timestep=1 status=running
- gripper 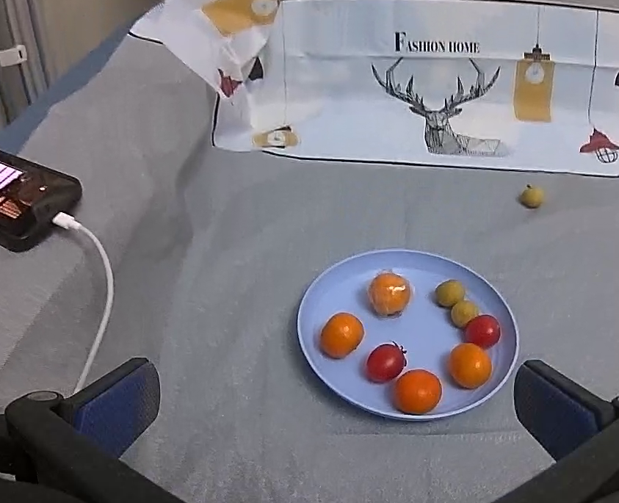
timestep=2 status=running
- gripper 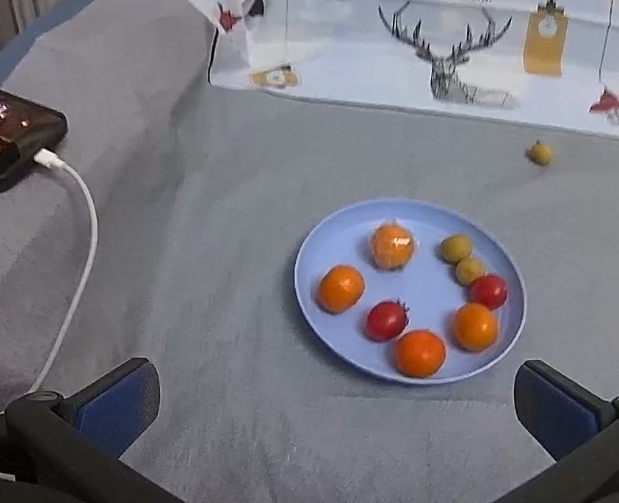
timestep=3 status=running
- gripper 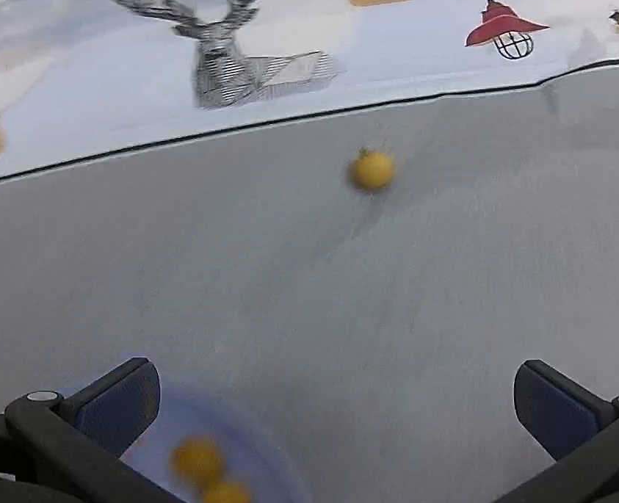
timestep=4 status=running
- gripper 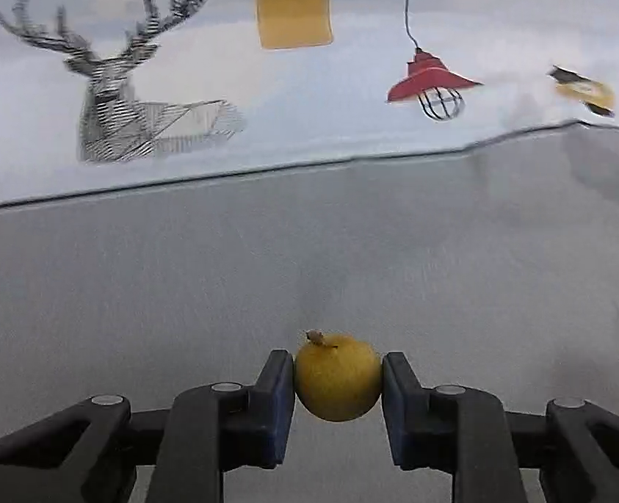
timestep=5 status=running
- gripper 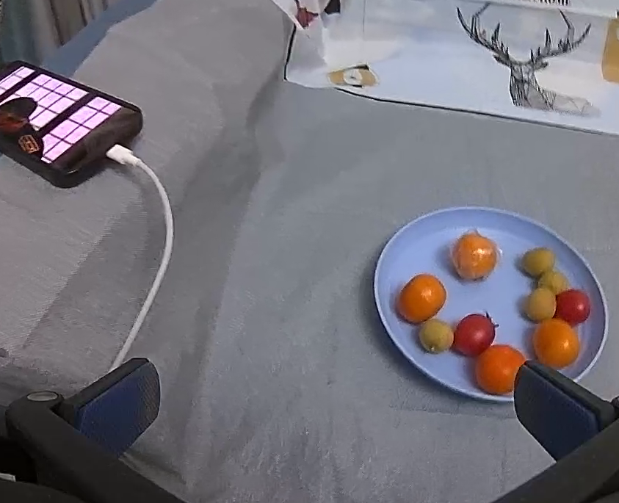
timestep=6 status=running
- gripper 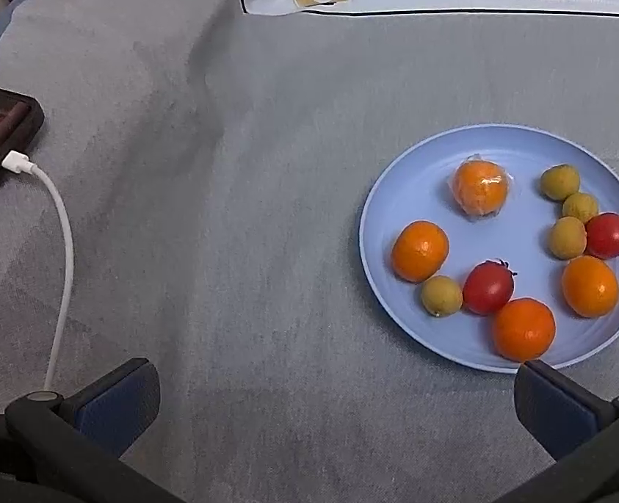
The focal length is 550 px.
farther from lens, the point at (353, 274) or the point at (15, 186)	The point at (353, 274)
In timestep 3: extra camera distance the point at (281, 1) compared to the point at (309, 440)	18 cm
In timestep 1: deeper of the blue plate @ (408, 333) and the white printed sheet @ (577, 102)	The white printed sheet
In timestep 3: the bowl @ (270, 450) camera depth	25 cm
